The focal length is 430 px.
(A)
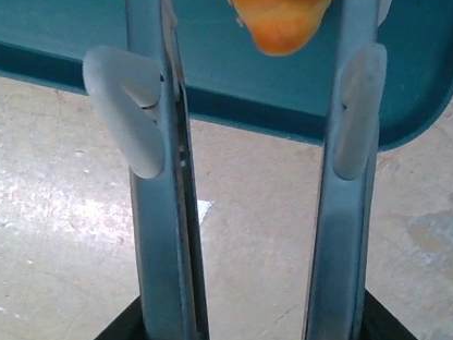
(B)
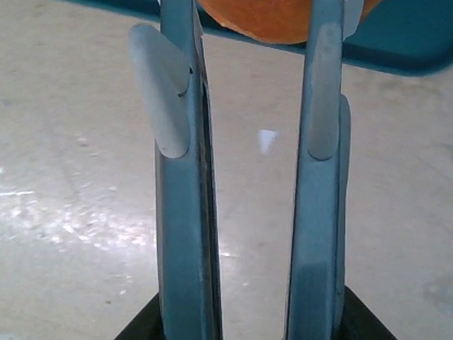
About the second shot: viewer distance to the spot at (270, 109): 22.3 cm
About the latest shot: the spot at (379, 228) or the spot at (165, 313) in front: the spot at (165, 313)
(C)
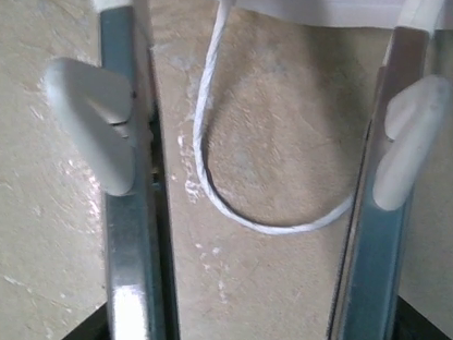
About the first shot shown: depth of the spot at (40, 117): 18.8 cm
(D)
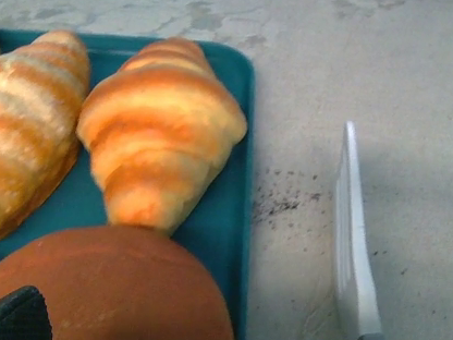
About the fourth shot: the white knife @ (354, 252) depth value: 14.9 cm
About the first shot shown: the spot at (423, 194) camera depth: 20.2 cm
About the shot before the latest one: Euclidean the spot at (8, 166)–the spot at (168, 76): 8.5 cm
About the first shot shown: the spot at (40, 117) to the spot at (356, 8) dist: 15.3 cm
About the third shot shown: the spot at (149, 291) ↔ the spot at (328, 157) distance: 12.4 cm
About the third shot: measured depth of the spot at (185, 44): 18.5 cm
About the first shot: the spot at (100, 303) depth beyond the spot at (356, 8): 14.8 cm
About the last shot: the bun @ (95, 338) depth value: 12.0 cm
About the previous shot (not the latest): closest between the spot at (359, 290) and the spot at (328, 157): the spot at (359, 290)
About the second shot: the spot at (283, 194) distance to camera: 23.6 cm
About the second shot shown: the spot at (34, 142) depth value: 23.1 cm
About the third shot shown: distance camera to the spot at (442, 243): 17.7 cm
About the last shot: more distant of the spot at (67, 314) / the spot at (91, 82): the spot at (91, 82)
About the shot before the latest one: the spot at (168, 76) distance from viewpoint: 18.7 cm
